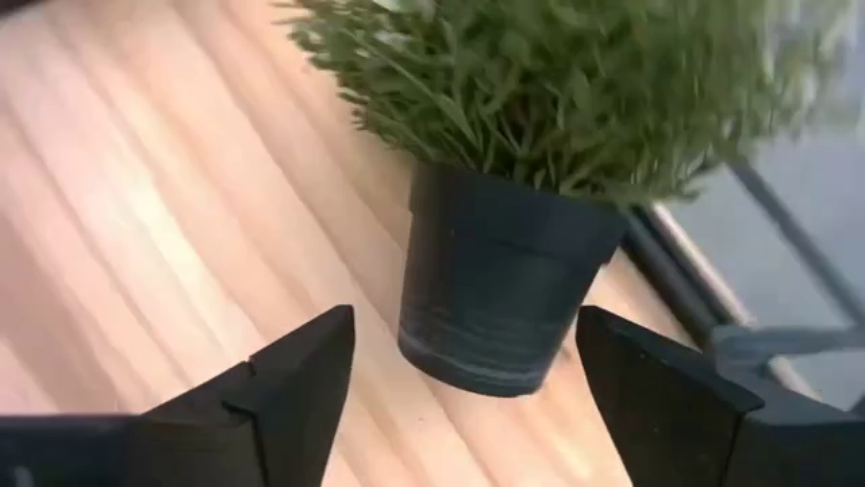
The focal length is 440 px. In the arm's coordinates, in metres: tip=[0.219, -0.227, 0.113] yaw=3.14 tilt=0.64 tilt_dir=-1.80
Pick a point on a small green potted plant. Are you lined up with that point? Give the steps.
Small green potted plant: at (565, 106)
Going straight down, the gripper lands at: (429, 335)
Gap right in the picture ≈ 0.035 m
Gap up in the picture ≈ 0.070 m
Picture right, in the arm's axes = (cos(yaw), sin(yaw)) = (cos(3.14), sin(3.14)) = (-1.000, 0.002)
Picture up, in the arm's axes = (-sin(yaw), cos(yaw)) = (-0.002, -1.000)
Move = gap right × picture right + gap up × picture up = 0.035 × (-1.000, 0.002) + 0.070 × (-0.002, -1.000) = (-0.035, -0.070) m
Target = tip + move = (0.219, -0.227) + (-0.035, -0.070) = (0.184, -0.297) m
Distance to move = √((-0.035)² + (-0.070)²) = 0.078 m
Lined up (within 0.02 m)? 0.078 ≥ 0.02, so no
